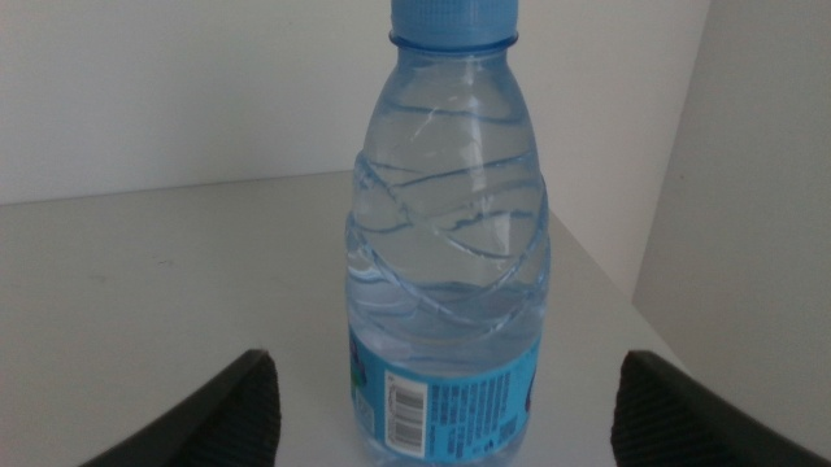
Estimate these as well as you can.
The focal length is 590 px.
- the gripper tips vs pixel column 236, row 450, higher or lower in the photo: Higher.
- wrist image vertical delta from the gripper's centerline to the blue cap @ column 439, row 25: Up 6.8 cm.
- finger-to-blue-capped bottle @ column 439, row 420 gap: 6.8 cm.
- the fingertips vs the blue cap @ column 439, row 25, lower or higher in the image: Lower.
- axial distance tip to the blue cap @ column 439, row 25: 7.8 cm.
